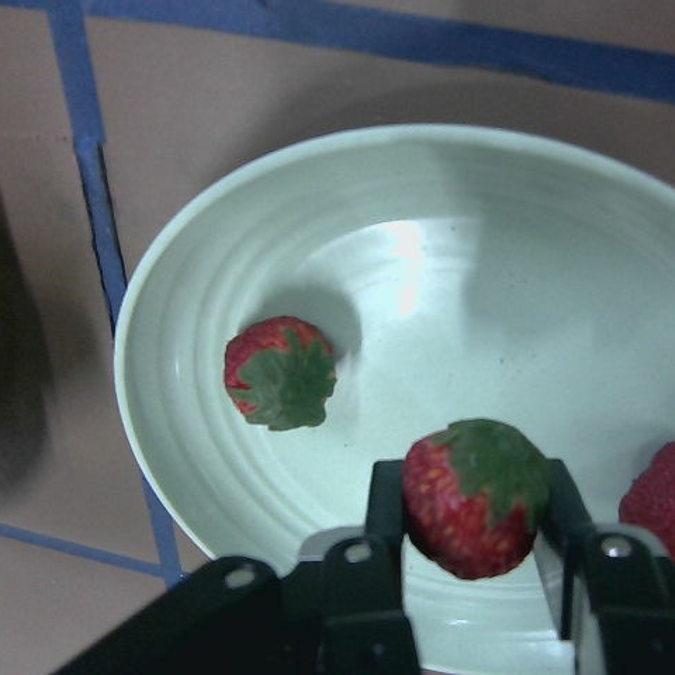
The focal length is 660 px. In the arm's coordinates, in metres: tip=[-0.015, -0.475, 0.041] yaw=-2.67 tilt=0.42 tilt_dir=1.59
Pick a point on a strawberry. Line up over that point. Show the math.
Strawberry: pixel (476, 478)
Going straight down, the gripper lands at: (490, 397)
Error right in the picture ≈ 0.004 m
Error up in the picture ≈ 0.027 m (measured in the arm's xy plane; from this camera angle, the point appears below the landing spot)
Picture right, in the arm's axes = (cos(yaw), sin(yaw)) = (cos(-2.67), sin(-2.67)) = (-0.891, -0.454)
Picture up, in the arm's axes = (-sin(yaw), cos(yaw)) = (0.454, -0.891)
Move = error right · picture right + error up · picture up = 0.004 · (-0.891, -0.454) + 0.027 · (0.454, -0.891) = (0.009, -0.026) m
Goal = tip + move = (-0.015, -0.475) + (0.009, -0.026) = (-0.006, -0.501) m
Length of the move = √(0.009² + (-0.026)²) = 0.028 m
Lined up to begin with (within 0.02 m)? 0.028 ≥ 0.02, so no
